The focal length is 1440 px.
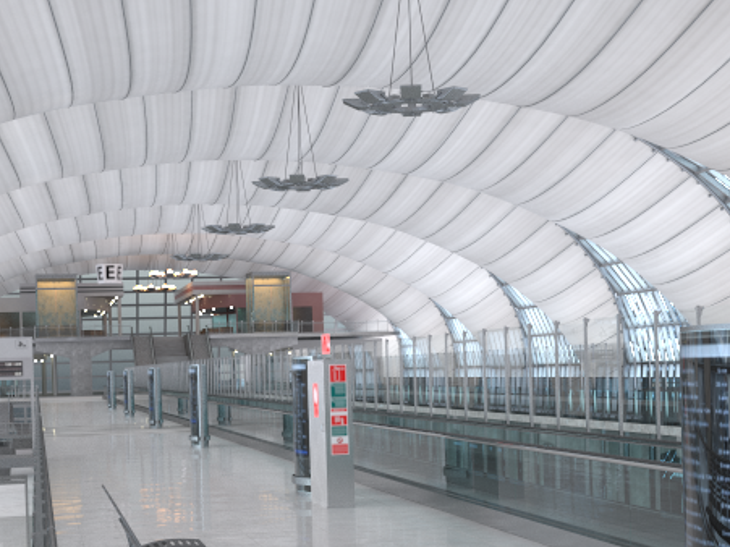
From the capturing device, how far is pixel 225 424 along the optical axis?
36654 mm

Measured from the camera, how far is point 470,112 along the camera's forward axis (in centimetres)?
6475

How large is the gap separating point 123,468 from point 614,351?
12692 millimetres

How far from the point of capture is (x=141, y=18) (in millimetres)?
44239

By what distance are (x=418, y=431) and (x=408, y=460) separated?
752mm

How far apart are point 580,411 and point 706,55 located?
1340 inches

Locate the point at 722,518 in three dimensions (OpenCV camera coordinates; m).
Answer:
(1.84, 1.26, 7.29)

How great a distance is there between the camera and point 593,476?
12359 millimetres

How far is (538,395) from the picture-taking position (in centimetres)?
1818

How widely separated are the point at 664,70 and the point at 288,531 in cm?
3725

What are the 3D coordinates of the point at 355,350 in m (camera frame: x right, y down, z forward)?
(-0.19, 1.54, 28.61)

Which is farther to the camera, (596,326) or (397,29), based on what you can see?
(397,29)

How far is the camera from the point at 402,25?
46.9m

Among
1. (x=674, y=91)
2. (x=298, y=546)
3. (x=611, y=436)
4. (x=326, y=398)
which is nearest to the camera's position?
(x=298, y=546)

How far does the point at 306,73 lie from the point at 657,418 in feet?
122

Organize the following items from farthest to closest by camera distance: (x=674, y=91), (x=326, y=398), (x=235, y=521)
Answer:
1. (x=674, y=91)
2. (x=326, y=398)
3. (x=235, y=521)

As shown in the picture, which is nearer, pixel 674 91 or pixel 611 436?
pixel 611 436

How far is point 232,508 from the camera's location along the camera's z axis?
1767cm

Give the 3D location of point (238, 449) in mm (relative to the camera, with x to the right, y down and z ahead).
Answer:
(-2760, 3845, 31253)

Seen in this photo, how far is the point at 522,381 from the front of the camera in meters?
18.8

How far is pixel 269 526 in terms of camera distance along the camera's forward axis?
1552cm

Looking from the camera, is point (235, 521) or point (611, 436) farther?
point (235, 521)

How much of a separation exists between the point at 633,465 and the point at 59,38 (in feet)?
117
